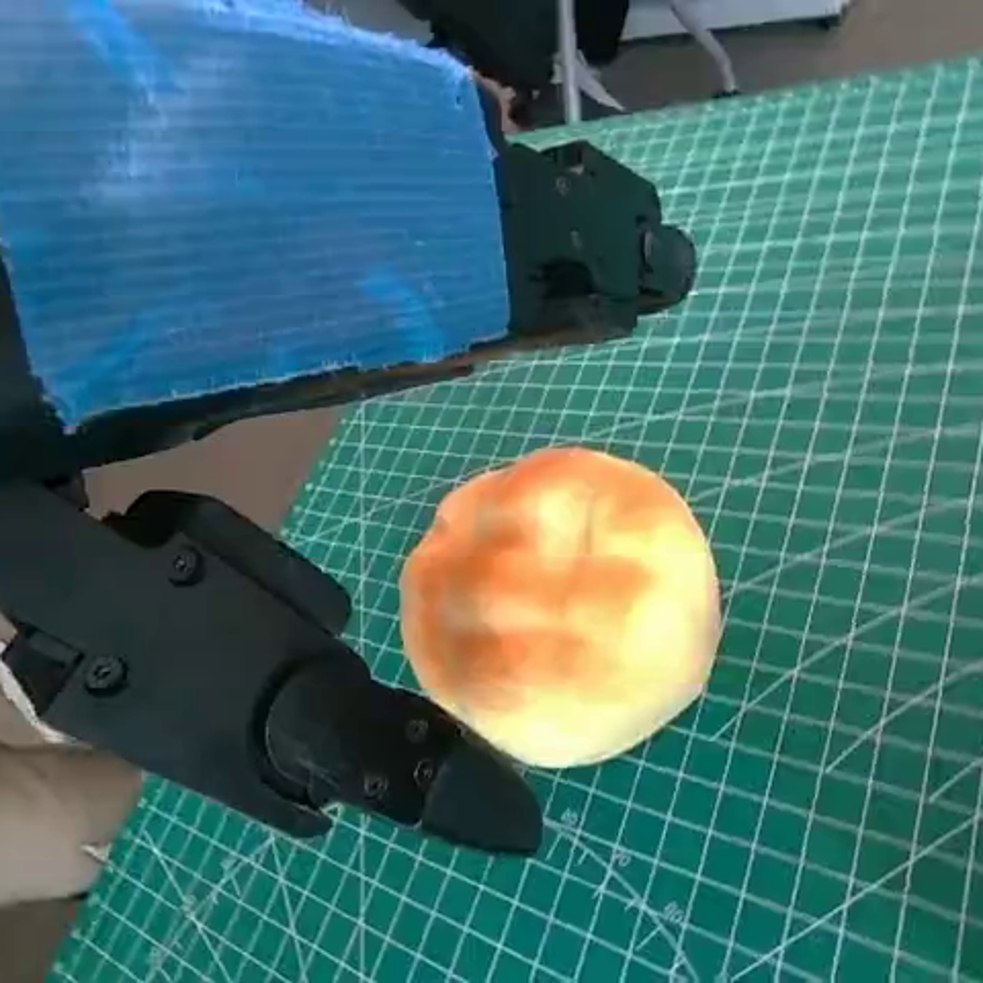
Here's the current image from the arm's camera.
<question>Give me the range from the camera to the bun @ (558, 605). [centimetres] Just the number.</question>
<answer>16.6</answer>
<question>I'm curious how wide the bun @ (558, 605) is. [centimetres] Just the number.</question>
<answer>7.2</answer>
